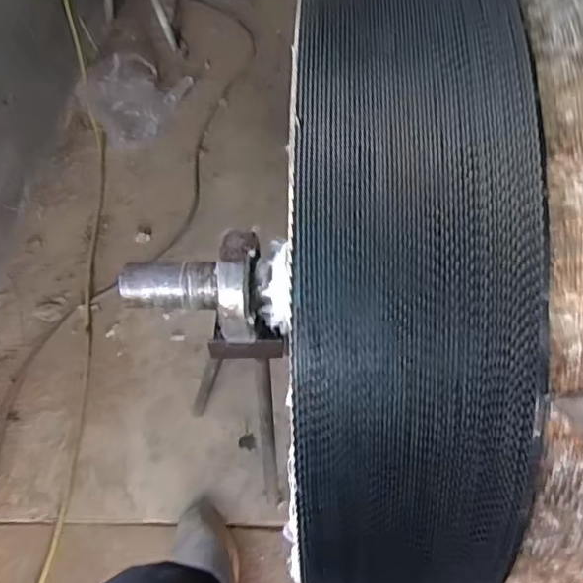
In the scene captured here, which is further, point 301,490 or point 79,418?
point 79,418

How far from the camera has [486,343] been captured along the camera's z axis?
338mm

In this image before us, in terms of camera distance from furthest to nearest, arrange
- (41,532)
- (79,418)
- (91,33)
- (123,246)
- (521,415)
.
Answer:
(91,33), (123,246), (79,418), (41,532), (521,415)

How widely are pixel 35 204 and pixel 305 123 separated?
114.6cm

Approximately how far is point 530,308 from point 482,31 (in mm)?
186

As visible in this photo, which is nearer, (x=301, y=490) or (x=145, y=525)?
(x=301, y=490)

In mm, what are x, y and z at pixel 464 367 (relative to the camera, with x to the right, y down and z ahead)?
(107, 47, 344)

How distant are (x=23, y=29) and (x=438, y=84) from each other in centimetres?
128.3

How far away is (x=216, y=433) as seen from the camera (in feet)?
3.315

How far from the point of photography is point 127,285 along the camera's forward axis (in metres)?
0.660

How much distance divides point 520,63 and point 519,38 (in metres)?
0.024

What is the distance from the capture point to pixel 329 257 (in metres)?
0.344

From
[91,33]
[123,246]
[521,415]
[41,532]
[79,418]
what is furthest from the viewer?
[91,33]

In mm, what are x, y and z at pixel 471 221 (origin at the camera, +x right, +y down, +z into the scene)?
(109, -42, 339)

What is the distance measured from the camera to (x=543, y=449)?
13.88 inches

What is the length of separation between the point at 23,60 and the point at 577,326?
1389 millimetres

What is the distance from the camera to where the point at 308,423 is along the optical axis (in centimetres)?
35.5

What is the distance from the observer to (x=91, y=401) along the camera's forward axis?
3.537 ft

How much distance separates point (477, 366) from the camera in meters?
0.341

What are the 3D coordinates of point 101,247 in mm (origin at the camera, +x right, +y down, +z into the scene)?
(-407, -93, 1269)

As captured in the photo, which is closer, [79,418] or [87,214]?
[79,418]

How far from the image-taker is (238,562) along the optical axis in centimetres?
89.0

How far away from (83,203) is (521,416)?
1.210m
